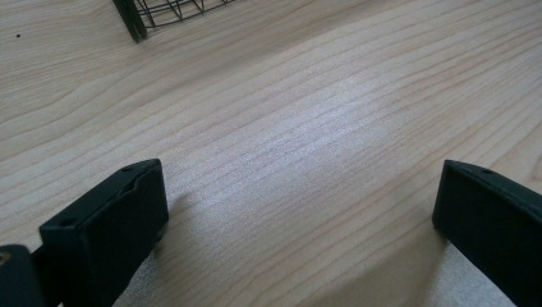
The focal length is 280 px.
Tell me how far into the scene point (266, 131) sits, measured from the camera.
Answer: 11.2 cm from the camera.
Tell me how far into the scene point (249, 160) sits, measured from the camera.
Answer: 10.6 cm from the camera.
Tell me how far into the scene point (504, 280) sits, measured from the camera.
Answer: 6.5 cm from the camera.
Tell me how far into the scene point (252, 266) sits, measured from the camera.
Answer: 8.9 cm from the camera.
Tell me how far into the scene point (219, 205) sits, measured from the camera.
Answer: 9.8 cm from the camera.
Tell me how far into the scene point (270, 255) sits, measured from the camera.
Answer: 9.1 cm from the camera.
